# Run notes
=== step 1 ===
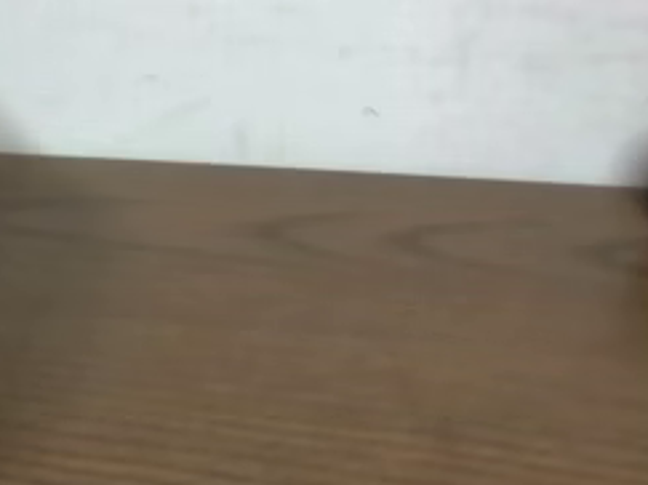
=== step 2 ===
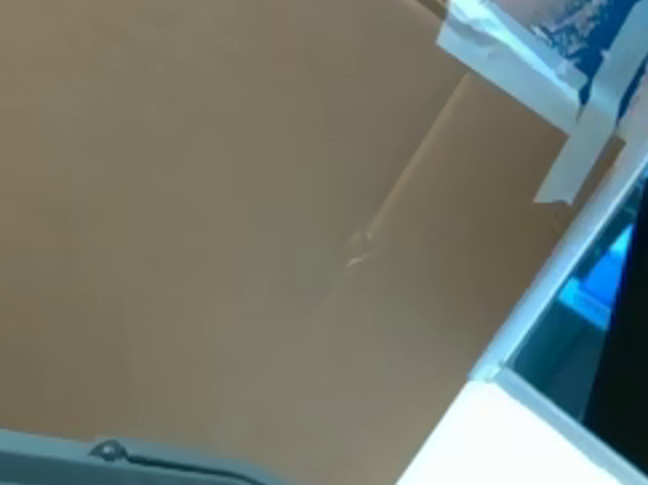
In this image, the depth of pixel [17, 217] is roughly nineteen inches.
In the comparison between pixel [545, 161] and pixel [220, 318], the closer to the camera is pixel [220, 318].
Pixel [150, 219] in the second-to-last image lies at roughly twenty-one inches from the camera.
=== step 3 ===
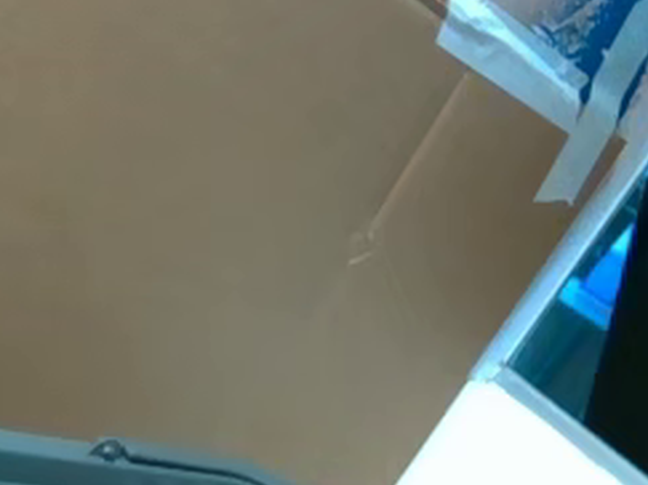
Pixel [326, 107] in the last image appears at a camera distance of twenty-three inches.
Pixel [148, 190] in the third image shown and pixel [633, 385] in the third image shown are eighteen inches apart.
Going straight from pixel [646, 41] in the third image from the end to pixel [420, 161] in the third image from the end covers six inches.
